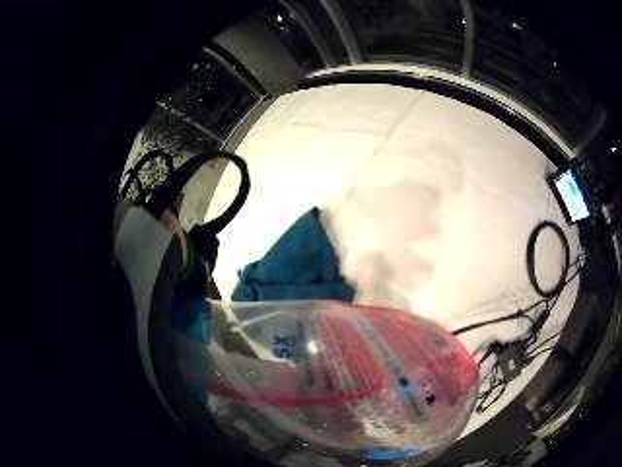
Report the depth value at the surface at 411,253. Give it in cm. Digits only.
24.6

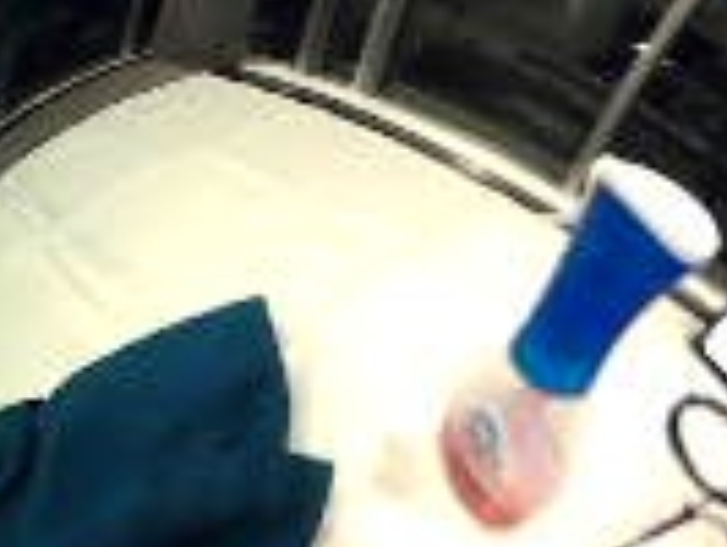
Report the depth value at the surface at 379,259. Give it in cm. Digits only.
48.4

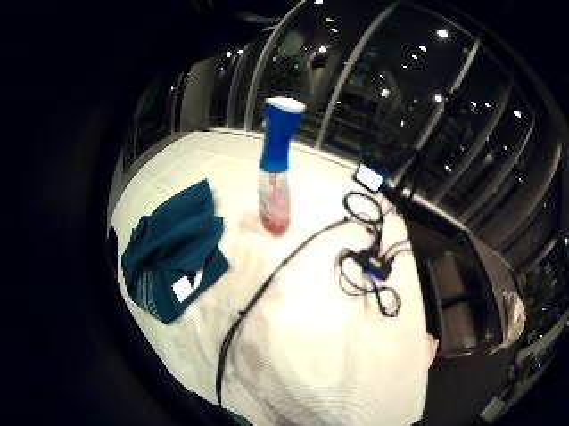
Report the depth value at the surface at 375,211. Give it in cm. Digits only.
42.2

